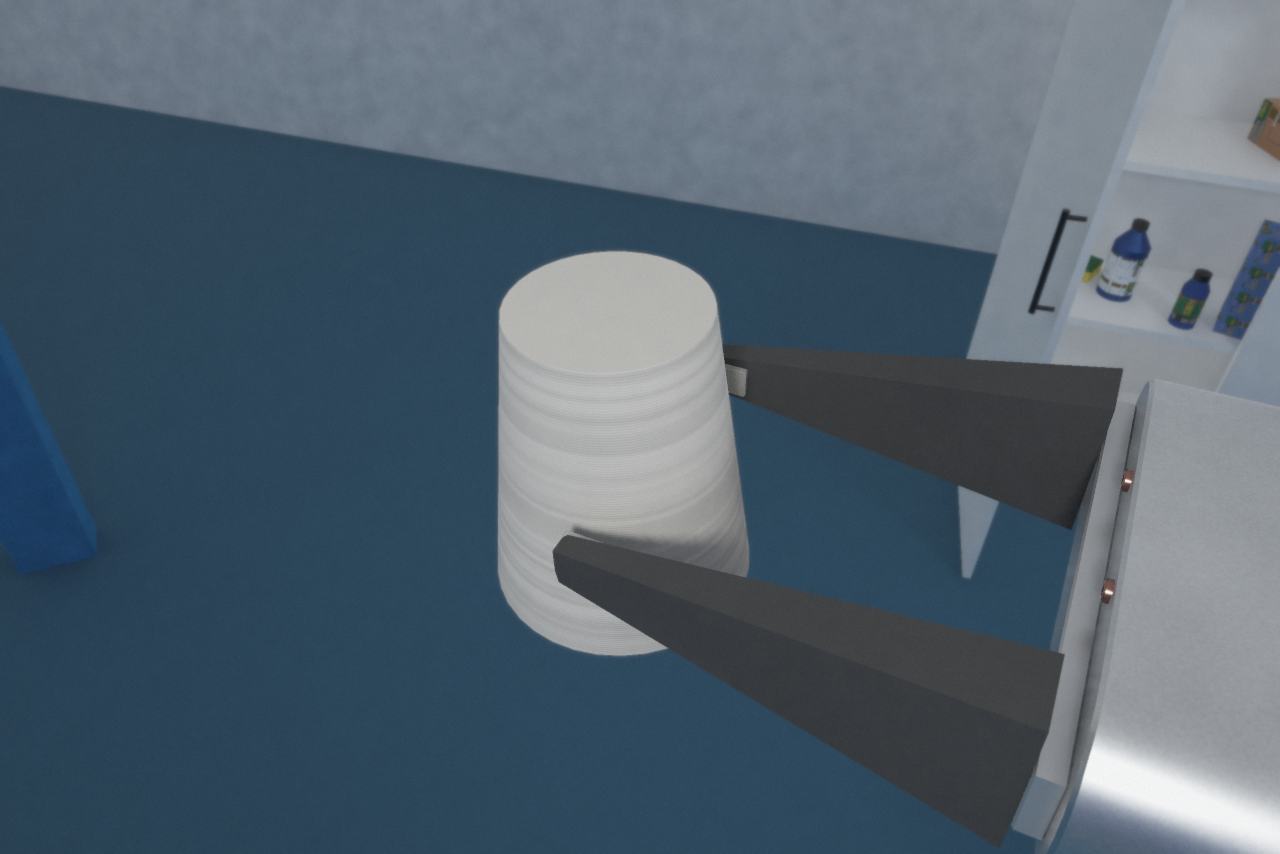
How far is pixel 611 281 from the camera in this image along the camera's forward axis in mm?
235

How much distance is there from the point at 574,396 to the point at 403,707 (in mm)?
1477

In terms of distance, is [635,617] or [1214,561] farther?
[635,617]

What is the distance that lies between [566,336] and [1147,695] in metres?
0.132

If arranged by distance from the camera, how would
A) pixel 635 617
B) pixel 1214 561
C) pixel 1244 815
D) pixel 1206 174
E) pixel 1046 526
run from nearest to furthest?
pixel 1244 815 → pixel 1214 561 → pixel 635 617 → pixel 1206 174 → pixel 1046 526

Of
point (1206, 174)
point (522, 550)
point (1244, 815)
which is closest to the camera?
point (1244, 815)

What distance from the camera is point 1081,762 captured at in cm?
16.3

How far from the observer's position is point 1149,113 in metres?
1.852

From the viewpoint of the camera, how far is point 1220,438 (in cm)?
21.3

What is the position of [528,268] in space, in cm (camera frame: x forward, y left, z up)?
(260.5, 29.6, 42.0)

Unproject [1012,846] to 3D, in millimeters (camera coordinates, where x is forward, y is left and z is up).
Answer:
(1424, -540, -608)

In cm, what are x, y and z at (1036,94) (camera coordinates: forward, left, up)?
(245.7, -99.2, 83.2)

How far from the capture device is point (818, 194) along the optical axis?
2789mm

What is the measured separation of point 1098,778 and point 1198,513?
0.065 meters

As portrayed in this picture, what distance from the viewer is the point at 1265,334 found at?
1.787 meters

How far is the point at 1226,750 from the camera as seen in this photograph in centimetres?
15.8

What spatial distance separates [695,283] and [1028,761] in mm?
124

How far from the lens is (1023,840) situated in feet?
4.697

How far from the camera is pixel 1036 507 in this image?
0.831 feet

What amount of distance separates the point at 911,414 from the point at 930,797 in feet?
0.322

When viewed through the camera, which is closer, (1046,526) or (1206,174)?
(1206,174)

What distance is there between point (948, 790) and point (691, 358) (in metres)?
0.101

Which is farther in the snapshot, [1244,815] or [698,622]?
[698,622]
